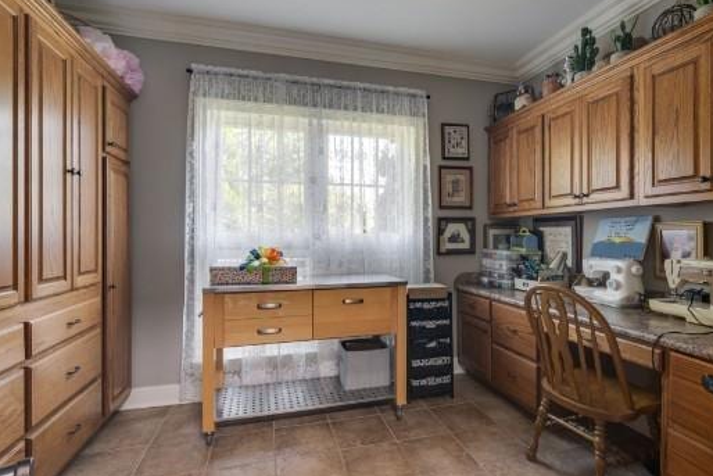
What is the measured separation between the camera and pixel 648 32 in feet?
7.07

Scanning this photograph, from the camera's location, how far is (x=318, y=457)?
2.14 m

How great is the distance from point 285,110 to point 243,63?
0.45 m

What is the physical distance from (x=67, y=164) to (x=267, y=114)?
1.27 meters

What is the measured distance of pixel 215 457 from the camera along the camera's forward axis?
2180 millimetres

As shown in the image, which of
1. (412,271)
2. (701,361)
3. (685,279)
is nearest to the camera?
(701,361)

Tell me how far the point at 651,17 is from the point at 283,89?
234cm

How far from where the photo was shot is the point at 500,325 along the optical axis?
2.64 meters

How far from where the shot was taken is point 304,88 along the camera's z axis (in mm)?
2871

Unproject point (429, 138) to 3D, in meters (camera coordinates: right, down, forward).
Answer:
(0.60, -0.82, 3.19)

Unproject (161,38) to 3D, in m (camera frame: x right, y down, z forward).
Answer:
(-1.32, -1.36, 2.72)

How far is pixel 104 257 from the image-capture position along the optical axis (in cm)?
235

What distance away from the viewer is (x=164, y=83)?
2748 millimetres

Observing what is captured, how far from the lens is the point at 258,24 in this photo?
8.95ft

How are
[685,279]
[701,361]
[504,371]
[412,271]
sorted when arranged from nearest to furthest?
1. [701,361]
2. [685,279]
3. [504,371]
4. [412,271]

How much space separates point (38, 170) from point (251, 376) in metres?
1.81

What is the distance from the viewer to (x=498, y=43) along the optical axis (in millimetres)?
2878

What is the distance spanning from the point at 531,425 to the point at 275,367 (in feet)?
5.70

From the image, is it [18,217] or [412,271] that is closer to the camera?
[18,217]

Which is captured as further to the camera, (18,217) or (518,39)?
(518,39)

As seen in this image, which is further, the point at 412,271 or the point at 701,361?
the point at 412,271

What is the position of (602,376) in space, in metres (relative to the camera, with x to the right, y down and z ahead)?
(1.21, 0.68, 1.89)

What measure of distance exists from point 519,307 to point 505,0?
1.90 metres
